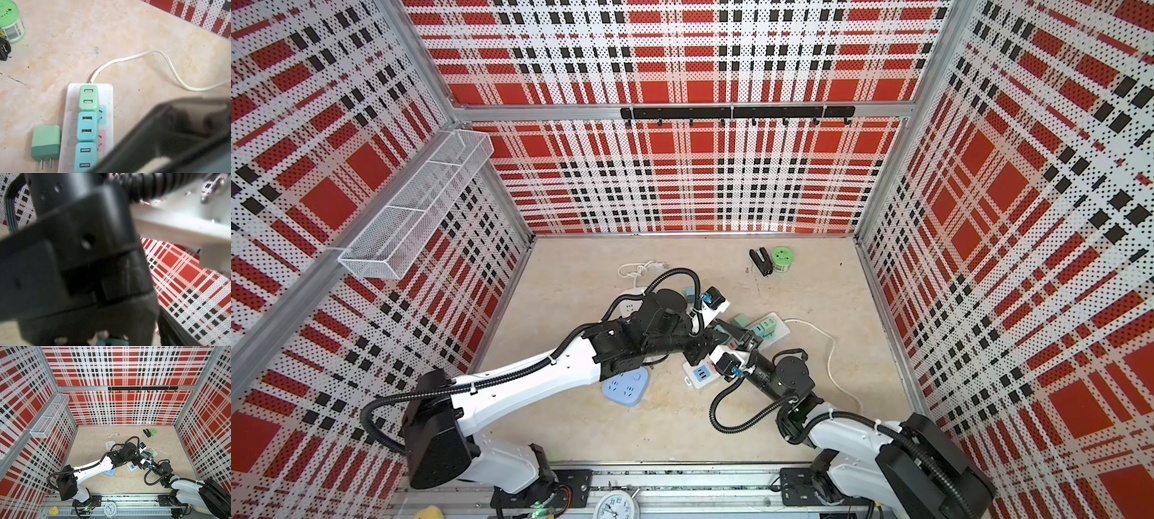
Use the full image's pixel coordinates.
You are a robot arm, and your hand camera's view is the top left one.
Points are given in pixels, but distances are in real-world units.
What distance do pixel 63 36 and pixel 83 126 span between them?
0.263 meters

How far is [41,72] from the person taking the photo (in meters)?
0.410

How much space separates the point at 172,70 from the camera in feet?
1.364

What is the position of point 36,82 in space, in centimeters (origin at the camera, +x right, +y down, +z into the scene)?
(-14.7, -0.4, 39.7)

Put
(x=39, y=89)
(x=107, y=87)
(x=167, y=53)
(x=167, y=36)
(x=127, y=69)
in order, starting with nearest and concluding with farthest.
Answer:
(x=107, y=87)
(x=39, y=89)
(x=127, y=69)
(x=167, y=53)
(x=167, y=36)

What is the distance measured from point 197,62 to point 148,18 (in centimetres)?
16.1

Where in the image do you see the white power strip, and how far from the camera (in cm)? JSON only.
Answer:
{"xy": [70, 116], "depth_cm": 32.2}

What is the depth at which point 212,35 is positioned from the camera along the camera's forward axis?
0.488 m

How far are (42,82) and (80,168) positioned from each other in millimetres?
213

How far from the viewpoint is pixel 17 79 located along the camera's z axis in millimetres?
399

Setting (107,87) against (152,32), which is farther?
(152,32)

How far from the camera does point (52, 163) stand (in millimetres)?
310

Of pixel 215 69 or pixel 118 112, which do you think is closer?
pixel 118 112

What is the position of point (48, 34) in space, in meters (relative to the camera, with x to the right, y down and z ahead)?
(-0.145, -0.103, 0.471)

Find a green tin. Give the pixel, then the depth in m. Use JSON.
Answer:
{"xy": [1, 15], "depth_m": 0.422}

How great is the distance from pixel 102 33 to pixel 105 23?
0.108ft

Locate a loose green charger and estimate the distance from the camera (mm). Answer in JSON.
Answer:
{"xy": [46, 143], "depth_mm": 300}

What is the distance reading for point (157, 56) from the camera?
446mm

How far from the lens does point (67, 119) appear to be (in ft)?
1.051

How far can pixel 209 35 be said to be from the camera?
1.605 feet
